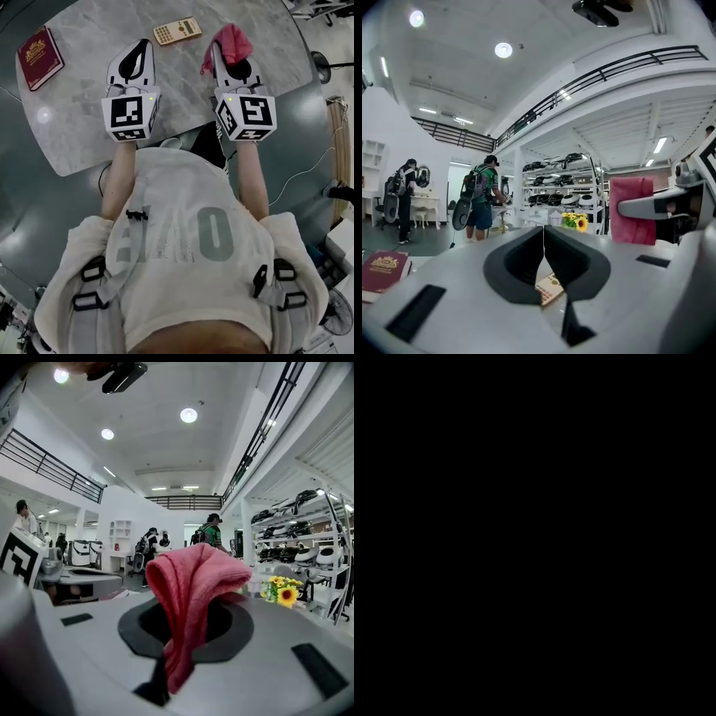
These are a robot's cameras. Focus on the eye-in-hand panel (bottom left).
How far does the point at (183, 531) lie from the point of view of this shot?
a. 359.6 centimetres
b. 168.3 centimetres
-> a
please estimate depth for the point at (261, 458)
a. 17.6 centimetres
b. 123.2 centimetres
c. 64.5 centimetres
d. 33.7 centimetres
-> b
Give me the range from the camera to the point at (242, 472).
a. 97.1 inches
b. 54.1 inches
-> a
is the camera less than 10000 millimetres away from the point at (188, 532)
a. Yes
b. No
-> a
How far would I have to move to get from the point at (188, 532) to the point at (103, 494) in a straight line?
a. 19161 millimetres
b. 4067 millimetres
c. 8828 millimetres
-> b
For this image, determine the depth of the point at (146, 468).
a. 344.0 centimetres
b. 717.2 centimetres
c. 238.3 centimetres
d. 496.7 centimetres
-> d
